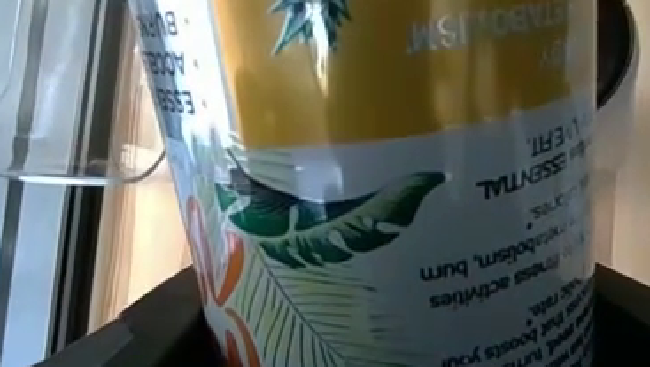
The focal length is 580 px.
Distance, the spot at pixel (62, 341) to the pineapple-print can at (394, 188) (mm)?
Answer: 443 millimetres
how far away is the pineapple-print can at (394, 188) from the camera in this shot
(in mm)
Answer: 60 millimetres
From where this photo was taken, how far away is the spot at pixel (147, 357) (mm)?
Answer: 66 millimetres
